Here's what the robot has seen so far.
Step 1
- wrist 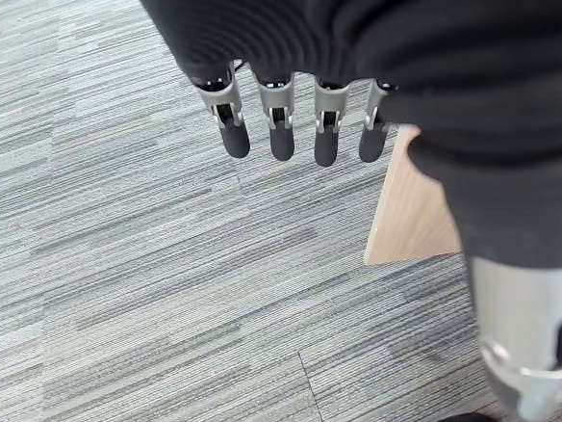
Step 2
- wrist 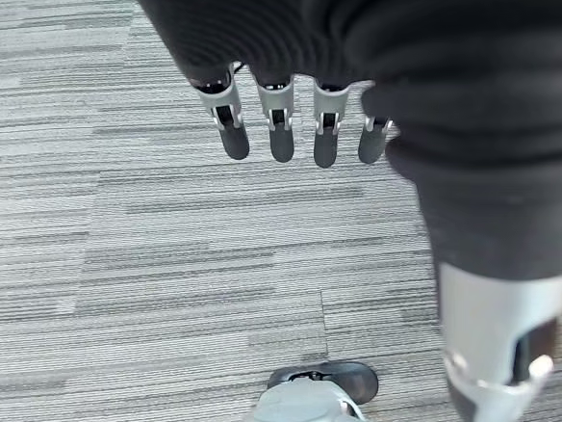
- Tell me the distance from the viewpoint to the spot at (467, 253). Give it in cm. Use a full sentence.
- The estimated depth of the spot at (467, 253) from the camera is 6.5 centimetres.
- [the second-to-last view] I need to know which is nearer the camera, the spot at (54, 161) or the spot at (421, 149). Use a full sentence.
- For the spot at (54, 161) versus the spot at (421, 149), closer to the camera is the spot at (421, 149).
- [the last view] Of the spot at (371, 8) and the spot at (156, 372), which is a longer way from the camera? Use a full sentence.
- Ranking the spot at (371, 8) and the spot at (156, 372) by depth, the farther comes out as the spot at (156, 372).
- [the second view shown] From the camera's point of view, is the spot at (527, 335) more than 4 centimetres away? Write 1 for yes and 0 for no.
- 1
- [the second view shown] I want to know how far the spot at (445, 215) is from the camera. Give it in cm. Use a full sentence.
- Seen from the camera, the spot at (445, 215) lies at a depth of 6.5 centimetres.
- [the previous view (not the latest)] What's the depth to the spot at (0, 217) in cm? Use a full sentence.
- Relative to the camera, the spot at (0, 217) sits at a depth of 66.7 centimetres.
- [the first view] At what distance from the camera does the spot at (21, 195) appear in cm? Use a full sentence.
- The spot at (21, 195) appears at a camera distance of 69.4 centimetres.
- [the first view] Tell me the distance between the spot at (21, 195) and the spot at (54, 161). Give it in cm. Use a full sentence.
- A straight line from the spot at (21, 195) to the spot at (54, 161) would be 10.2 centimetres long.
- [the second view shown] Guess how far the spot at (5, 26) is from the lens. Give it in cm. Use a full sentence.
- The spot at (5, 26) is at a depth of 78.2 centimetres.
